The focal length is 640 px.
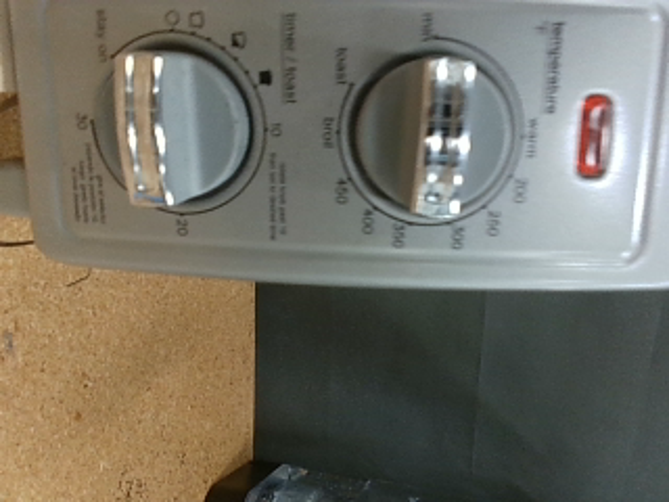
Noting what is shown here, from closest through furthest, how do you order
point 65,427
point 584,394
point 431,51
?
point 431,51
point 65,427
point 584,394

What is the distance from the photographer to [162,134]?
139mm

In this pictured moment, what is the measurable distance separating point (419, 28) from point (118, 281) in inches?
9.82

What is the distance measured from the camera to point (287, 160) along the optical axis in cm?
15.5

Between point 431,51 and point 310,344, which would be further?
point 310,344

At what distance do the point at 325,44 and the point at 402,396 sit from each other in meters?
0.44

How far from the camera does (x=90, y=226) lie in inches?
6.56

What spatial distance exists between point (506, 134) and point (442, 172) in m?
0.02

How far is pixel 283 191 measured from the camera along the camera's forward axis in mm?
157

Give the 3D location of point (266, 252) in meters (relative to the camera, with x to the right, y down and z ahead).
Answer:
(-0.020, 0.001, 0.161)

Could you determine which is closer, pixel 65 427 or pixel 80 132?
pixel 80 132

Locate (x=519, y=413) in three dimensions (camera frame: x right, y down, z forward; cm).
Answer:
(14.4, 13.5, 52.8)

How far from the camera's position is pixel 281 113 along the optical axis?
0.502ft

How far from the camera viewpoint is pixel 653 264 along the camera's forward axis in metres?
0.16

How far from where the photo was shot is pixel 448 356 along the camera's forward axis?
0.53 m

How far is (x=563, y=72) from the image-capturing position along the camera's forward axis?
0.489 feet

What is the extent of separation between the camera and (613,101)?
15.1 cm

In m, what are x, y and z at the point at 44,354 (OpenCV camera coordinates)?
(-0.136, 0.048, 0.292)

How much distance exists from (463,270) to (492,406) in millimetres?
404

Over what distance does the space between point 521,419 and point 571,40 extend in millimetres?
436

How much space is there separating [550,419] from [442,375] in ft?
0.30

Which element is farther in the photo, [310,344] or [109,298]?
[310,344]

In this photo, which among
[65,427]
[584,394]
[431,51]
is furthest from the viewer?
[584,394]
